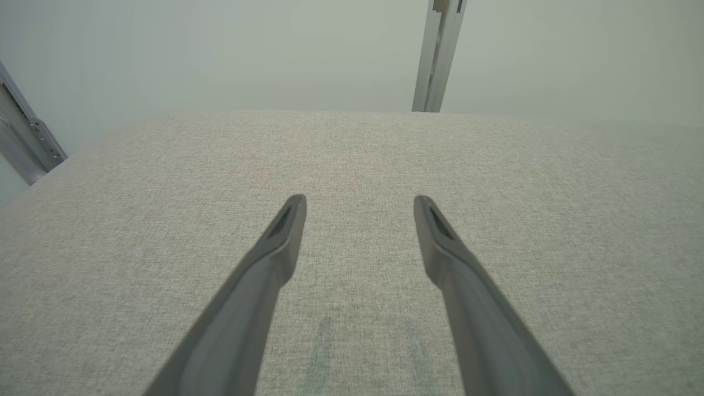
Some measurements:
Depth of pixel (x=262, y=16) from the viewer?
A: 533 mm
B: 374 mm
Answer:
A
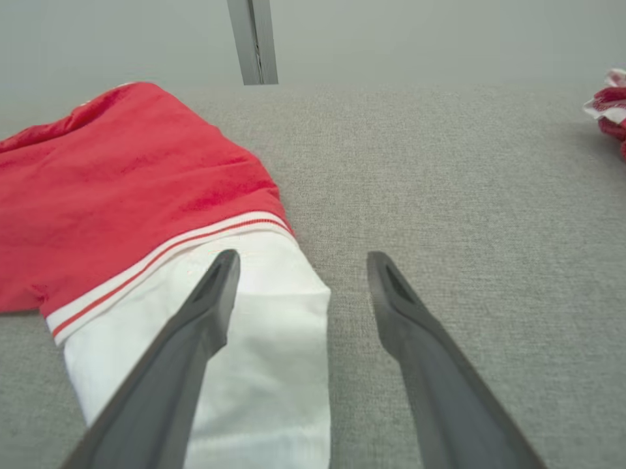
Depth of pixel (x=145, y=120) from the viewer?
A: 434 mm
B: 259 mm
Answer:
B
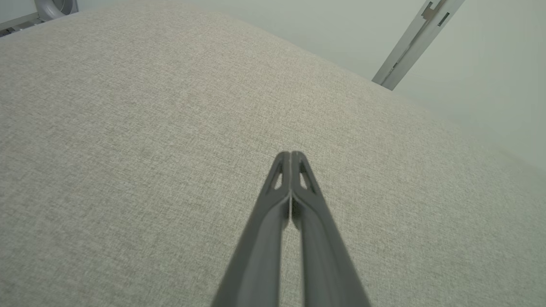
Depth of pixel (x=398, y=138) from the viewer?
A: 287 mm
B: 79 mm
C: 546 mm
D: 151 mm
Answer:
A
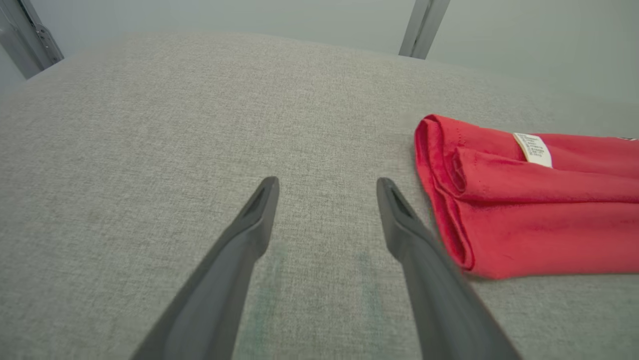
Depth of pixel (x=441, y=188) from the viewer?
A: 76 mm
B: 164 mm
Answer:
B
